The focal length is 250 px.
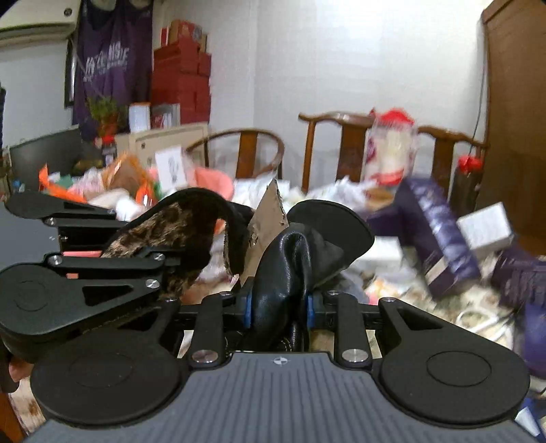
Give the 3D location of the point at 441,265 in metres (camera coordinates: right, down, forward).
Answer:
(0.197, 0.055, 0.267)

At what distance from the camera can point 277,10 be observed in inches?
46.32

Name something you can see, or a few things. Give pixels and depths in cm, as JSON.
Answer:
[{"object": "black leather glove", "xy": [283, 272], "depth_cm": 10.6}]

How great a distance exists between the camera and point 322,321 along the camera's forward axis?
0.284 feet

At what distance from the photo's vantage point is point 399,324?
6.8 centimetres

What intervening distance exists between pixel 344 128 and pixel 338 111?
36.8 centimetres

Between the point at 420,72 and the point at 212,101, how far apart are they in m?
1.34

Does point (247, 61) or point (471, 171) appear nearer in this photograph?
point (471, 171)

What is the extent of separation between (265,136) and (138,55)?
1206mm

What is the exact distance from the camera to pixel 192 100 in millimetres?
1434

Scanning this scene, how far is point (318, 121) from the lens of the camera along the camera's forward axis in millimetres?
1046

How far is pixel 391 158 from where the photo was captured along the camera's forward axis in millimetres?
479

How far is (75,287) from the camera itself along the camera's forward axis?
74 millimetres

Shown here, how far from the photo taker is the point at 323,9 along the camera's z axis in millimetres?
1061

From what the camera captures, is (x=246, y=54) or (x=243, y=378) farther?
(x=246, y=54)

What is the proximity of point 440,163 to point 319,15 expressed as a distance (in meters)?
1.04

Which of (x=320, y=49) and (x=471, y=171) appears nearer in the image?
(x=471, y=171)

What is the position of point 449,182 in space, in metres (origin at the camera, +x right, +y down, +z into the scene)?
(0.820, -0.185, 1.037)
